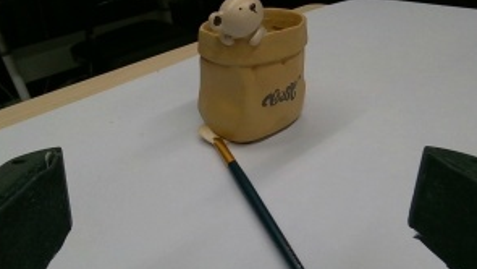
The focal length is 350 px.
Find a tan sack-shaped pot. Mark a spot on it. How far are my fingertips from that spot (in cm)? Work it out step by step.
Where the fingertips would meet: at (245, 182), depth ≈ 11.4 cm
Tan sack-shaped pot: at (251, 94), depth ≈ 23.7 cm
Forward = object depth − fingertip depth = 23.7 − 11.4 = 12.3 cm
Right of the fingertips ≈ 1.5 cm
Down from the fingertips ≈ -5.1 cm
Total distance = √(forward² + right² + down²) = √(12.3² + 1.5² + (-5.1)²) = 13.4 cm
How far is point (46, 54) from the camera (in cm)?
149.8
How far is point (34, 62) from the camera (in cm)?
149.0
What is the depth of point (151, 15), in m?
1.673
